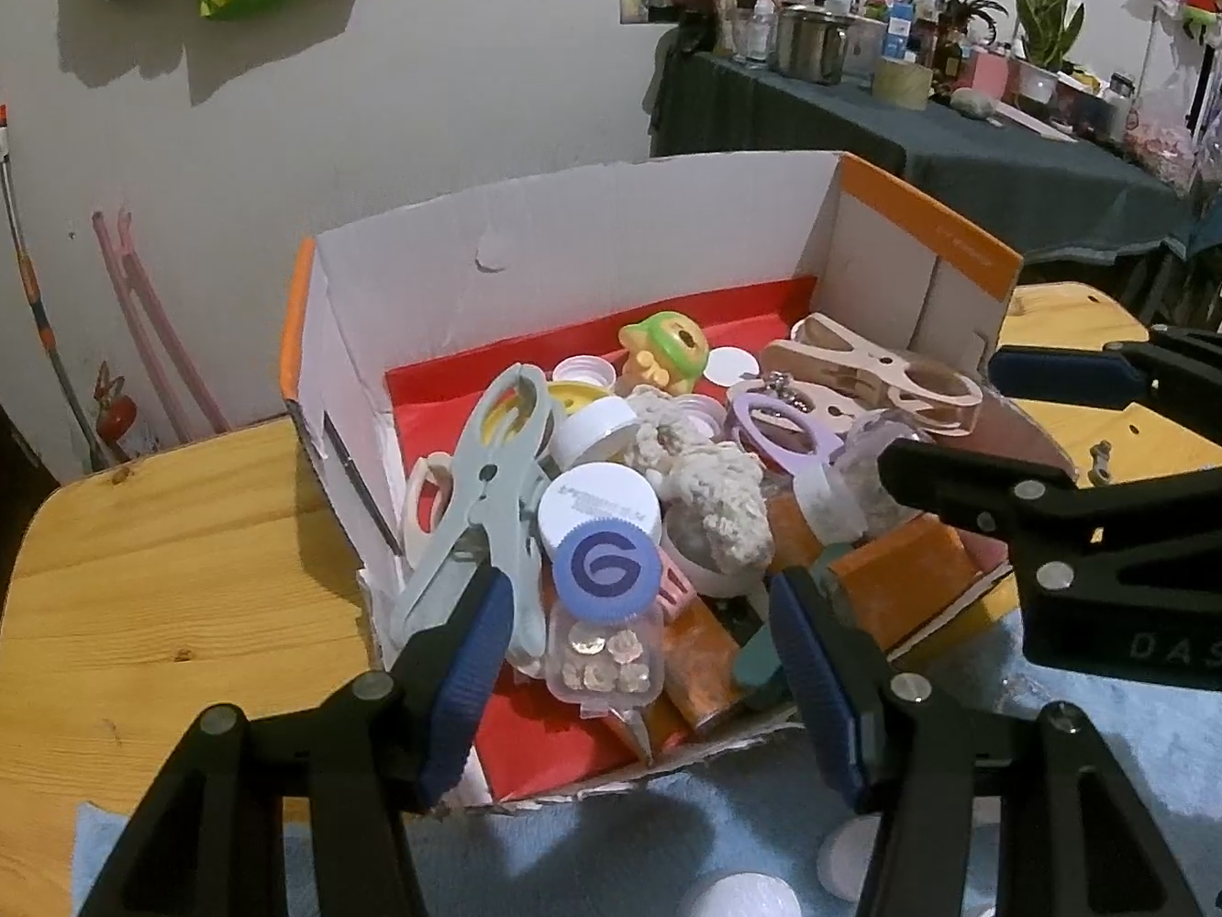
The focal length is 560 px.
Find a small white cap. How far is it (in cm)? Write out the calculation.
Location: (605, 424)
Edges: (552, 458), (634, 412)
Span in pixels = √((634 - 552)² + (458 - 412)²) = 94 px
Actual span ≈ 3.1 cm
Depth = focal length · actual span / span in pixels = 560 · 3.1 / 94 = 18.5 cm
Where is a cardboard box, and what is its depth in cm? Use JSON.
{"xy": [457, 275], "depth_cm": 24.2}
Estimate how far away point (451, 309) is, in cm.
25.1
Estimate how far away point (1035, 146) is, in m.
0.665
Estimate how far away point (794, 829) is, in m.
0.148
